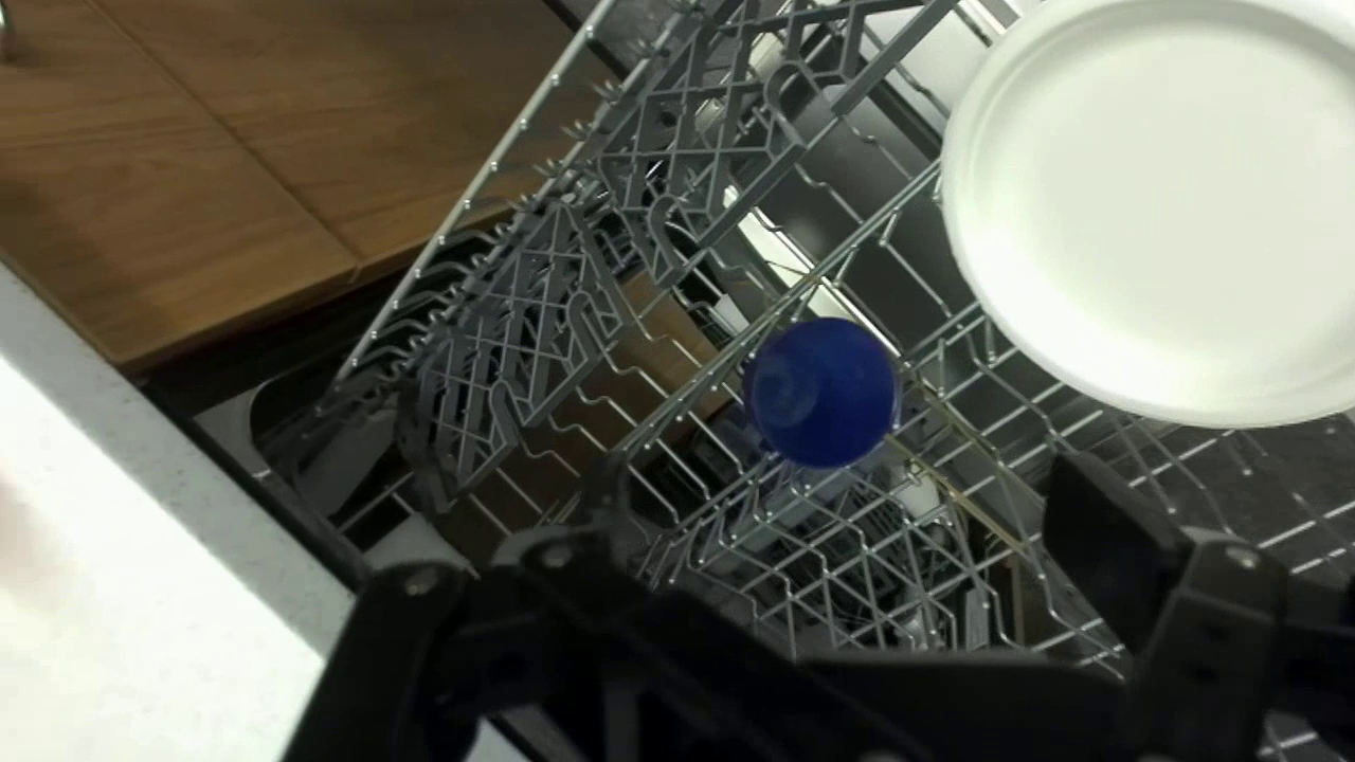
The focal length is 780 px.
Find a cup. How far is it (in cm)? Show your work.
Position in the image: (821, 394)
Endpoints: (744, 394), (898, 394)
Span in pixels = 898 - 744 = 154 px
Actual span ~ 7.9 cm
Depth = focal length * actual span / span in pixels = 780 * 7.9 / 154 = 40.0 cm
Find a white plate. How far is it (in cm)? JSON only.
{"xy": [1153, 212], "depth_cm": 29.8}
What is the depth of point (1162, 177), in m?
0.289
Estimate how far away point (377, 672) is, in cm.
9.1
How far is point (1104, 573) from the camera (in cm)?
13.6
